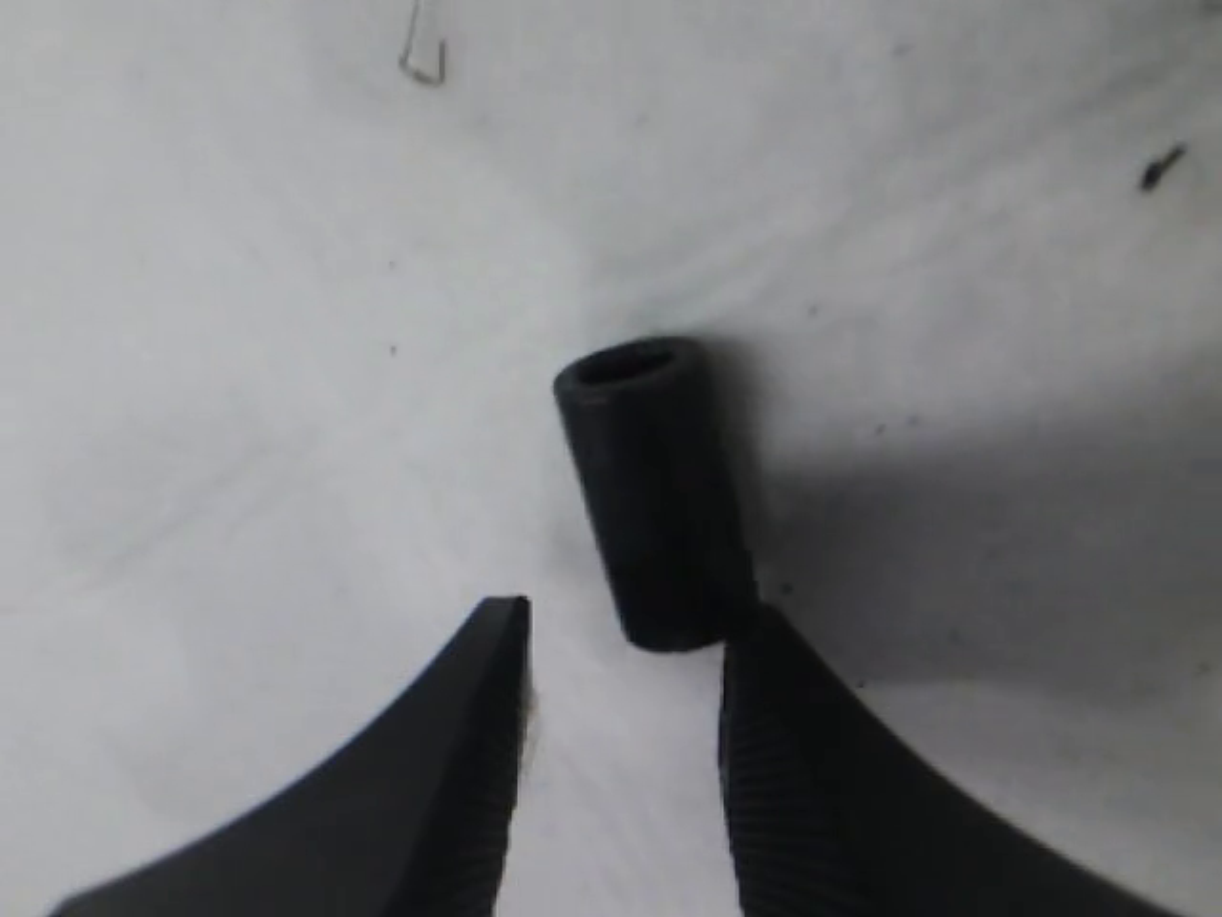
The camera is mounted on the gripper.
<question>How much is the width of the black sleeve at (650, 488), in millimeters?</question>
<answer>18 mm.</answer>
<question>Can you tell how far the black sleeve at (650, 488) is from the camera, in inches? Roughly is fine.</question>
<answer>4 in.</answer>
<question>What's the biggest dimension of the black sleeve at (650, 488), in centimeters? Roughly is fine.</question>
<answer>4 cm.</answer>
